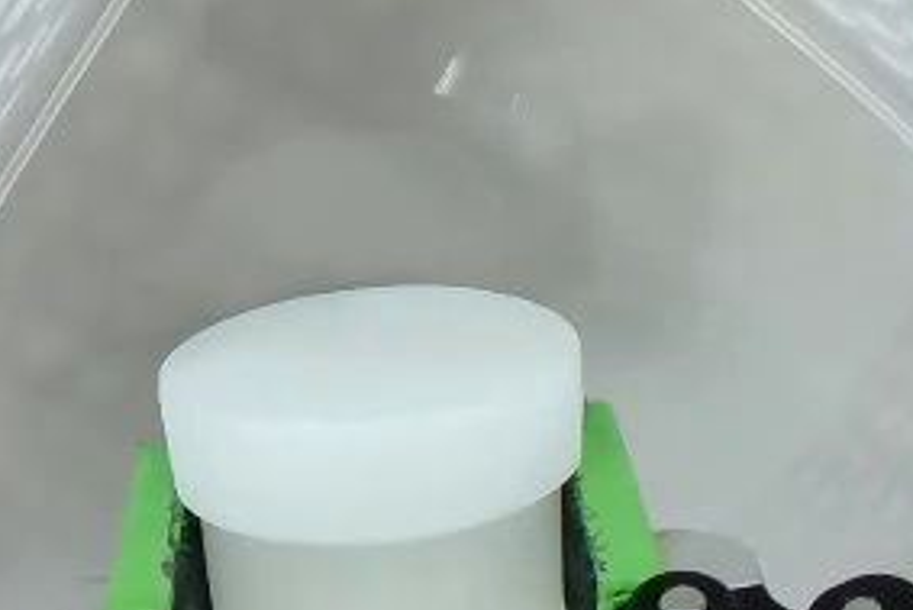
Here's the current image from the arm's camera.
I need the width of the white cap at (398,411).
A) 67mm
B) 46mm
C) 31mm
B

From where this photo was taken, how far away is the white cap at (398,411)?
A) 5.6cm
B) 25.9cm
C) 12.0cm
C

